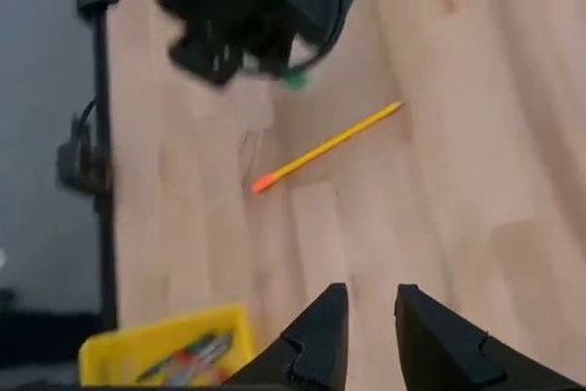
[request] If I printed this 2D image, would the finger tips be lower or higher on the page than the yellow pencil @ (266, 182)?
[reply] Lower.
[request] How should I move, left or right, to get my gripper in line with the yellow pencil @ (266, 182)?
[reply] Left.
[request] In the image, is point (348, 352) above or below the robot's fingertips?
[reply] Below.
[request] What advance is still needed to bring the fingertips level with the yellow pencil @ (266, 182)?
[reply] Around 12.6 inches.
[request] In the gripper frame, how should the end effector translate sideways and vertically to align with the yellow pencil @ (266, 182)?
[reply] Left by 3.3 inches; down by 1.9 inches.
